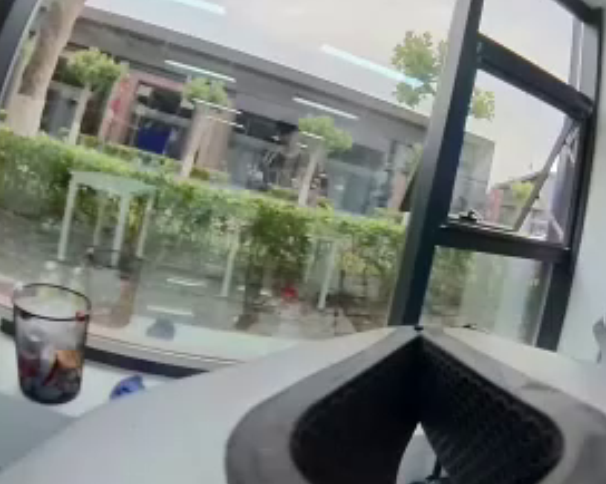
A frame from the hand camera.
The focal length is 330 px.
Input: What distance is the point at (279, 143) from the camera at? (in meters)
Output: Around 1.205 m
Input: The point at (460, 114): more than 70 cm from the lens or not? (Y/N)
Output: Y
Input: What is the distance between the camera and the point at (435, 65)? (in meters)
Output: Around 1.187 m
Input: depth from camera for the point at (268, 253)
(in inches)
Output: Around 50.3 in
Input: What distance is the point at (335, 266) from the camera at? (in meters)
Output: Around 1.315 m
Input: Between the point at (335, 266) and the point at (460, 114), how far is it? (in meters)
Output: Around 0.764 m
